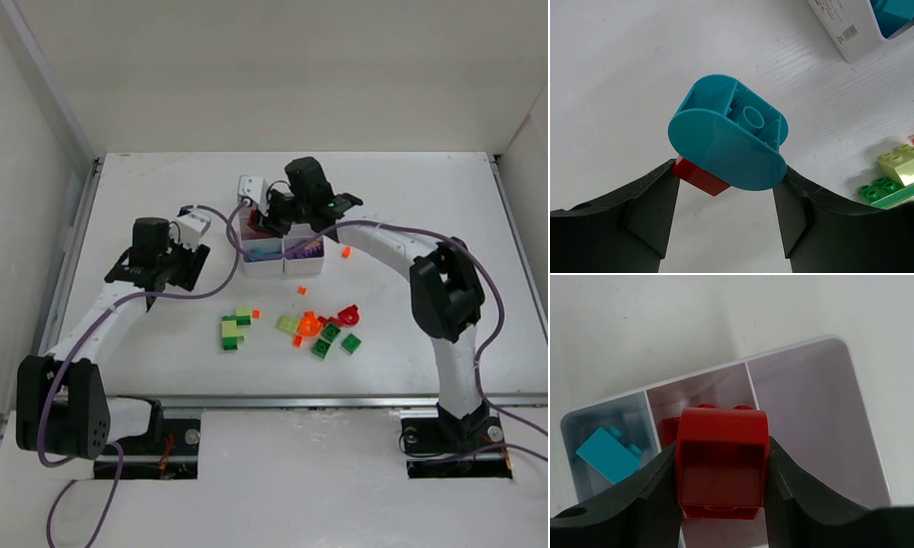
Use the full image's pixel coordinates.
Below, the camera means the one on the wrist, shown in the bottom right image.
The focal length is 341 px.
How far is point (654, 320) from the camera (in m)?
0.276
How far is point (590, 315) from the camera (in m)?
0.261
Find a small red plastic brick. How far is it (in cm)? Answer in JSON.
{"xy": [722, 443], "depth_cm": 11.8}
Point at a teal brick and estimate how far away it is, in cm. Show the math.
Location: (607, 452)
Opposite edges: (597, 471), (621, 443)
Span in the image = √((621 − 597)² + (471 − 443)²) = 37 px
Actual span ≈ 2.0 cm
Distance = focal length × actual span ÷ span in the image = 341 × 2.0 ÷ 37 = 18.4 cm
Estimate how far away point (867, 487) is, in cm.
17.5
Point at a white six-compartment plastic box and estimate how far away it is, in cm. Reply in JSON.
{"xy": [799, 353], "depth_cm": 18.2}
